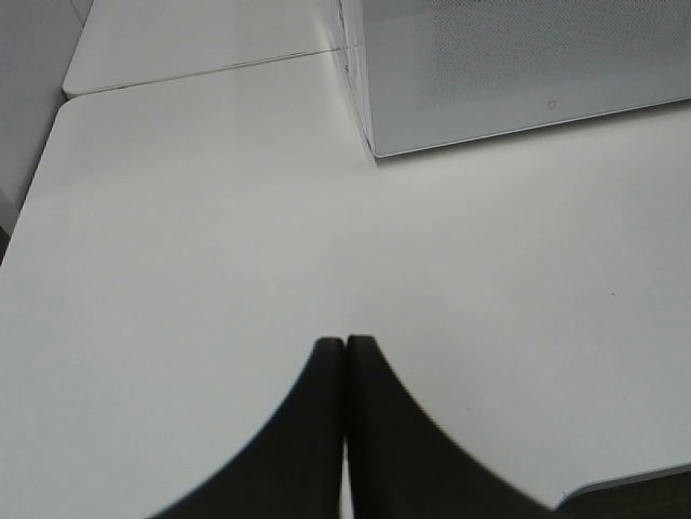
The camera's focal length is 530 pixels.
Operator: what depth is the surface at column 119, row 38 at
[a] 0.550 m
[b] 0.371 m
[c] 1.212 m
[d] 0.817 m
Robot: [d]
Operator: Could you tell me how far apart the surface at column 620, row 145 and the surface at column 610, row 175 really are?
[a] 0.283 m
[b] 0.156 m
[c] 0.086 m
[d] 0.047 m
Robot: [d]
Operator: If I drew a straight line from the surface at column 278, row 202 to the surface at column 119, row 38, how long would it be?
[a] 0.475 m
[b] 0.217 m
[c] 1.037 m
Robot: [a]
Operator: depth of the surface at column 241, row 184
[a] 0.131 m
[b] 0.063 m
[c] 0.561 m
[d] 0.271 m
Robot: [c]
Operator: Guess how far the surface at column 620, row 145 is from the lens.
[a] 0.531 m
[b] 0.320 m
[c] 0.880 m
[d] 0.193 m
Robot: [a]
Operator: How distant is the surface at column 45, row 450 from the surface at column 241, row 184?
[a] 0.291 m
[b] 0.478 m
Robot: [a]
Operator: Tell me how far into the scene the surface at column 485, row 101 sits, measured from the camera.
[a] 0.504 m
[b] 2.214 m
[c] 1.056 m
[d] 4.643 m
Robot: [a]
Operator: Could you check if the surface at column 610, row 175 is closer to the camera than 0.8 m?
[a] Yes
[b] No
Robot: [a]
